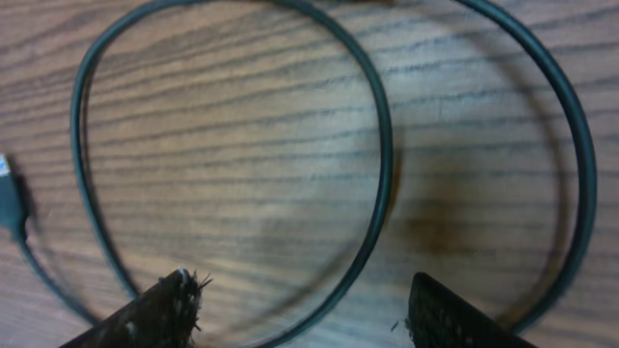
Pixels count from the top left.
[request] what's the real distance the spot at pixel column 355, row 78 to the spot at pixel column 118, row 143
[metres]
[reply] approx. 0.121m
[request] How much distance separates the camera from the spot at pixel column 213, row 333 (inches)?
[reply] approx. 5.8in
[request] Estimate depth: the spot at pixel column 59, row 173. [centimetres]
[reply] approx. 17.0cm
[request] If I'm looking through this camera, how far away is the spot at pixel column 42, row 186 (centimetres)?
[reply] approx. 17.4cm
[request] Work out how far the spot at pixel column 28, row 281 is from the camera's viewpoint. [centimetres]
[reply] approx. 18.2cm
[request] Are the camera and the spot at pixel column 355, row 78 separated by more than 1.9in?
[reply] yes
